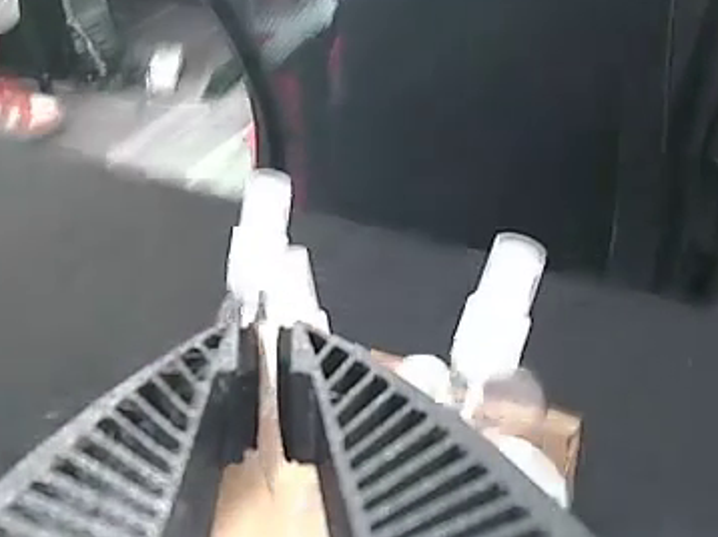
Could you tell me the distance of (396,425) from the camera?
0.366 feet

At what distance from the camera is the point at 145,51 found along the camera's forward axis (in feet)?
8.025

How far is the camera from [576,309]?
477 millimetres

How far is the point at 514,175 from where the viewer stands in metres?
0.764

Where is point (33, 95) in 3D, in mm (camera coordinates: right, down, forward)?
(-793, -421, 2163)

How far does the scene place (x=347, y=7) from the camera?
0.715 metres

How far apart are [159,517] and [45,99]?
7.226 feet

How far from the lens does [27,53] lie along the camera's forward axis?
7.342ft

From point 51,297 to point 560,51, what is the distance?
0.399m

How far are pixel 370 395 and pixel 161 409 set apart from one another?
0.088ft

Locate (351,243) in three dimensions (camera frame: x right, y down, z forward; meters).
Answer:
(-0.004, -0.015, 0.540)

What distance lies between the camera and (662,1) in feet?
2.021

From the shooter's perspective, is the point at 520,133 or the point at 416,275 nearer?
the point at 416,275

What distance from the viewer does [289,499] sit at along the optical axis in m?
0.402

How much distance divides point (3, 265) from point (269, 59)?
1.180ft

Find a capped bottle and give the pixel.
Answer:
(500, 295)

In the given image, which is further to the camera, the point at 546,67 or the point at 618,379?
the point at 546,67

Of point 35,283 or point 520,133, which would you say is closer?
point 35,283
